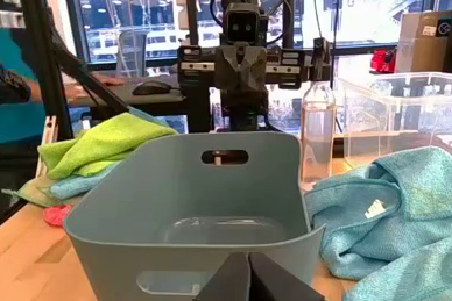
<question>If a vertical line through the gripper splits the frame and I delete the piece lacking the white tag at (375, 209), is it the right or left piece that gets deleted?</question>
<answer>left</answer>
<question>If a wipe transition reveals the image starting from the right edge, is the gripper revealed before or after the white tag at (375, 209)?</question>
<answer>after</answer>
